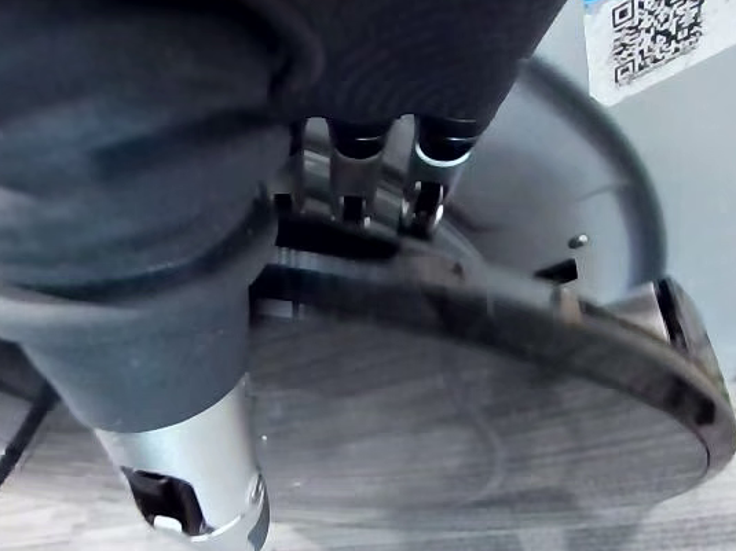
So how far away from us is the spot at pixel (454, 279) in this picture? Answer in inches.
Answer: Somewhere near 4.0 in.
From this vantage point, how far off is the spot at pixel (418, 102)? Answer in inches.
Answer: Roughly 2.8 in.
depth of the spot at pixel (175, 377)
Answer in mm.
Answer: I'd say 65 mm.
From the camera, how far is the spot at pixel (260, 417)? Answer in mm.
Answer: Estimated at 150 mm.
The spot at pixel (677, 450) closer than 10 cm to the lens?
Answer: No
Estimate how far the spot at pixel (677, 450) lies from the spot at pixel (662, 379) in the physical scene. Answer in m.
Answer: ~0.064 m
